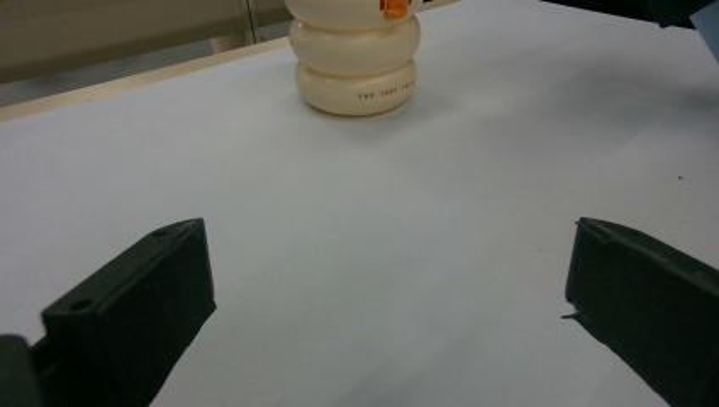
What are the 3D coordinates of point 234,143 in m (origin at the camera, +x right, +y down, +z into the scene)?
(-0.092, -0.045, 0.273)

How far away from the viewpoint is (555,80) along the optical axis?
13.66 inches

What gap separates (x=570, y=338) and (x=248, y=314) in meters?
0.140

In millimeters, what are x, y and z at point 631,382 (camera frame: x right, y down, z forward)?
(105, 69, 141)

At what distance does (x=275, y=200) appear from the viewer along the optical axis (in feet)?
0.737

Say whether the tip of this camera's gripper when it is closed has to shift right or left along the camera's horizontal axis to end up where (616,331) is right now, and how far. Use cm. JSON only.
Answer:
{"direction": "right", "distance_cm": 4.5}

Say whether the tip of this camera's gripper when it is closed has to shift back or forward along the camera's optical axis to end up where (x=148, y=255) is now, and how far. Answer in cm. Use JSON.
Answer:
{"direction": "back", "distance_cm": 4.4}

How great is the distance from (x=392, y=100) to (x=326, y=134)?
0.193 feet

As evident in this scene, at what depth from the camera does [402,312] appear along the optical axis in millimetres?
165

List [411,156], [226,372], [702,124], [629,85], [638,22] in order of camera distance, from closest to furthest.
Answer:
[226,372]
[411,156]
[702,124]
[629,85]
[638,22]

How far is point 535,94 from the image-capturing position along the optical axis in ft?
1.070

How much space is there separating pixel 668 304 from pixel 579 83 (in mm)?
337

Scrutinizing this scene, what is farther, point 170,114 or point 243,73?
point 243,73

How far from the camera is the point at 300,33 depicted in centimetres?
26.8

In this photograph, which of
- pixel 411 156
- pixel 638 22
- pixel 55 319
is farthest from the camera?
pixel 638 22

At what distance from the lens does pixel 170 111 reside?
1.032ft

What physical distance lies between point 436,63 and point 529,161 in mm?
180

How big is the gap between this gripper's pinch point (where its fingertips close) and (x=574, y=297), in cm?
5.1

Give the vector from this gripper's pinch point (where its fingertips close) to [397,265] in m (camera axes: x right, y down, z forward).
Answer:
(0.010, 0.024, 0.072)

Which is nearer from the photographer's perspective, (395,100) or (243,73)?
(395,100)

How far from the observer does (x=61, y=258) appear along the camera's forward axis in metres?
0.193

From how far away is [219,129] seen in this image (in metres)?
0.289

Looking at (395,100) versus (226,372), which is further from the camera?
(395,100)

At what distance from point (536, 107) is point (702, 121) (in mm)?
121

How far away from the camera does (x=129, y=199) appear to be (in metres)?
0.228

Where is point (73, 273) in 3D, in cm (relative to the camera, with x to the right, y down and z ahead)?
(-14.5, 3.5, 18.5)

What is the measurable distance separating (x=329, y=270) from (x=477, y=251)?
77 mm
